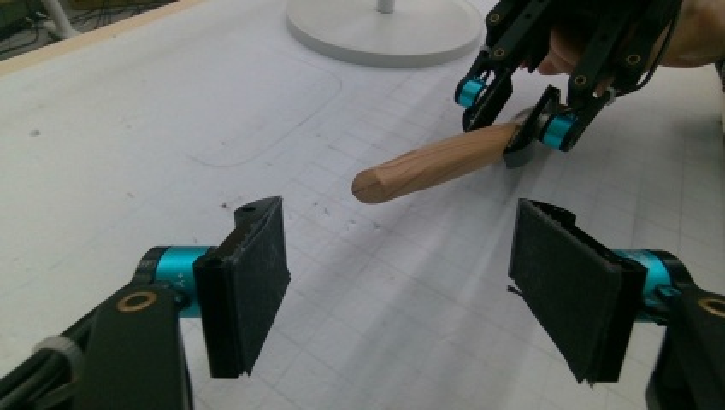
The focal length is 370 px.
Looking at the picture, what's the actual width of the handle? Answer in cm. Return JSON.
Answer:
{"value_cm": 1.7}
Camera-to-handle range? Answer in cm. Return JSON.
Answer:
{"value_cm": 15.7}
